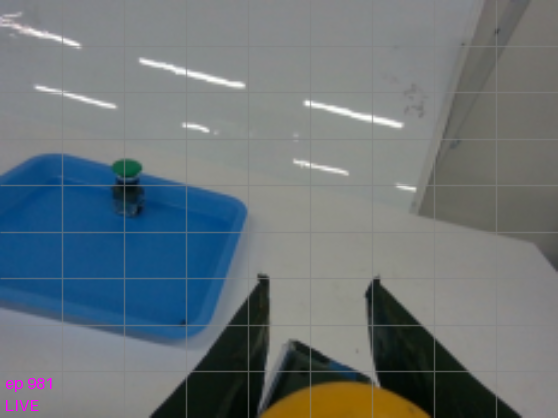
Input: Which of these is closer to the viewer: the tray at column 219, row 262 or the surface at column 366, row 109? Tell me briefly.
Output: The tray at column 219, row 262.
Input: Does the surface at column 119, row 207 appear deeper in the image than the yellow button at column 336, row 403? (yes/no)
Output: Yes
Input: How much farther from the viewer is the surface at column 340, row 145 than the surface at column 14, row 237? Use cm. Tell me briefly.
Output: Something like 27 centimetres.
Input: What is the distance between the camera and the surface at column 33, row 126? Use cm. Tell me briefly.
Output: 65 centimetres or so.
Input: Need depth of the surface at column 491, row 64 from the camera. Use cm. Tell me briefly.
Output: Close to 61 centimetres.
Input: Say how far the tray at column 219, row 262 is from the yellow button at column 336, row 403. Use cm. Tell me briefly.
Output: They're about 38 centimetres apart.
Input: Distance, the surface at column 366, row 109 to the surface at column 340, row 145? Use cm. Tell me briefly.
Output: About 8 centimetres apart.
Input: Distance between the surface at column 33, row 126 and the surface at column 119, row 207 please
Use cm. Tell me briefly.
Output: Best guess: 33 centimetres.
